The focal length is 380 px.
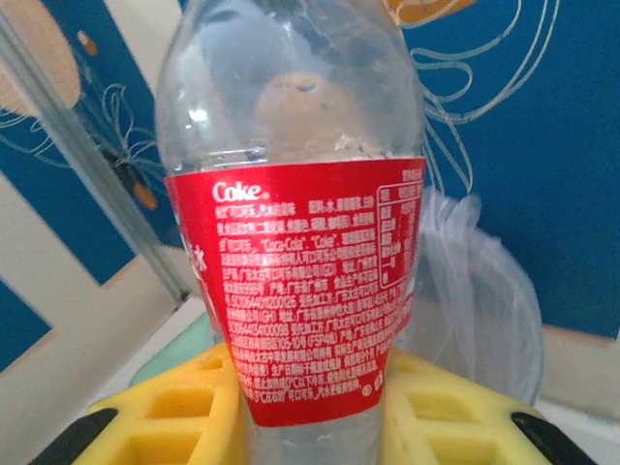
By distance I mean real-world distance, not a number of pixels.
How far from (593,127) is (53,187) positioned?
0.79 metres

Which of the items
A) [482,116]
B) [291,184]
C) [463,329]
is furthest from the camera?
[463,329]

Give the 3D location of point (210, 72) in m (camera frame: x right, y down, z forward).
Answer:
(-0.020, -0.033, 0.079)

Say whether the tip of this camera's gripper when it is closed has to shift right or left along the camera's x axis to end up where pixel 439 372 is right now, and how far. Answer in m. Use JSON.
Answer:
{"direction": "right", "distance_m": 0.026}

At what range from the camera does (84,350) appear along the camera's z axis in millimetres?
763

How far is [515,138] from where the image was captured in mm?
312

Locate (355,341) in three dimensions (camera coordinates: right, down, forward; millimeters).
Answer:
(9, 20, 71)

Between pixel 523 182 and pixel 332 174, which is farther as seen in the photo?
pixel 523 182

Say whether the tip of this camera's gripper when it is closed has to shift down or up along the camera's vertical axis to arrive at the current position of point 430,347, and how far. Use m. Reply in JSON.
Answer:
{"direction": "down", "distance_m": 0.088}

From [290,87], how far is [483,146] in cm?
30.3

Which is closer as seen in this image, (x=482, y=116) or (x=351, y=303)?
(x=351, y=303)

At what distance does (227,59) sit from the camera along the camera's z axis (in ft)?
0.26

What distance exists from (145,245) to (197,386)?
828 millimetres

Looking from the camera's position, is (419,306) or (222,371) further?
(419,306)

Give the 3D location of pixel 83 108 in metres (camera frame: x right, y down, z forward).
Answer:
(-0.379, -0.210, 0.638)

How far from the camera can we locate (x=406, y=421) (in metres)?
0.06

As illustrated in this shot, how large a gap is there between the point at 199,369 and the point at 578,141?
32.8 centimetres

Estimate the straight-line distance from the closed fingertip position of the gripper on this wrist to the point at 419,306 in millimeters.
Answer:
317

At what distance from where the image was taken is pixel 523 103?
29.3cm

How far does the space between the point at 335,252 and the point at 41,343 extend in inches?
32.55

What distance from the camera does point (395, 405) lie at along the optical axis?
67mm

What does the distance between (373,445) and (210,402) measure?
34mm

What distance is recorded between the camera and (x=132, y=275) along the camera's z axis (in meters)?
0.83

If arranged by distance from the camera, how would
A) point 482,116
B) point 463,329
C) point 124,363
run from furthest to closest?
point 124,363 → point 463,329 → point 482,116

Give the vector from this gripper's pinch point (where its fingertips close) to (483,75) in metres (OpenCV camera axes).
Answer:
(0.136, -0.157, 0.201)

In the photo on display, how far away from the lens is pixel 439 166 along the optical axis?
36.6cm

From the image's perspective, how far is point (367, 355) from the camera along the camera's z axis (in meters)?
0.07
